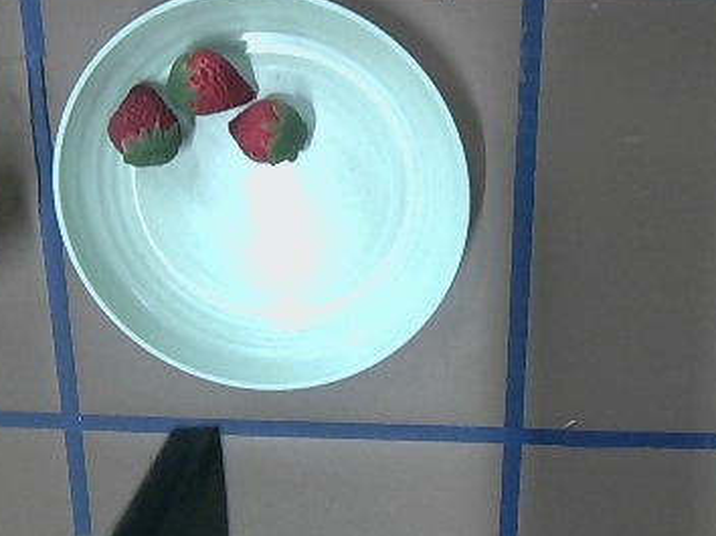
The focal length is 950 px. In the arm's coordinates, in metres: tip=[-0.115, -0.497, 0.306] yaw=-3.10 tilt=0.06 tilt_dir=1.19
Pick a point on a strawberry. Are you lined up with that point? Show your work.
Strawberry: pixel (142, 126)
Spot straight below the gripper: (492, 129)
Offset right in the image ~ -0.158 m
Offset up in the image ~ 0.009 m
Image right, in the arm's axes = (cos(yaw), sin(yaw)) = (cos(-3.10), sin(-3.10)) = (-0.999, -0.042)
Image up, in the arm's axes = (-sin(yaw), cos(yaw)) = (0.042, -0.999)
Move = offset right * image right + offset up * image up = -0.158 * (-0.999, -0.042) + 0.009 * (0.042, -0.999) = (0.158, -0.002) m
Target = tip + move = (-0.115, -0.497) + (0.158, -0.002) = (0.043, -0.499) m
Distance to move = sqrt(0.158**2 + (-0.002)**2) = 0.158 m
Lined up (within 0.02 m)? 0.158 >= 0.02, so no
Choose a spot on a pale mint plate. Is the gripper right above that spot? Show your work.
Pale mint plate: pixel (286, 276)
Spot straight below the gripper: (492, 129)
Offset right in the image ~ -0.102 m
Offset up in the image ~ -0.073 m
Image right, in the arm's axes = (cos(yaw), sin(yaw)) = (cos(-3.10), sin(-3.10)) = (-0.999, -0.042)
Image up, in the arm's axes = (-sin(yaw), cos(yaw)) = (0.042, -0.999)
Move = offset right * image right + offset up * image up = -0.102 * (-0.999, -0.042) + (-0.073) * (0.042, -0.999) = (0.099, 0.077) m
Target = tip + move = (-0.115, -0.497) + (0.099, 0.077) = (-0.016, -0.420) m
Distance to move = sqrt(0.099**2 + 0.077**2) = 0.125 m
Lined up (within 0.02 m)? 0.125 >= 0.02, so no
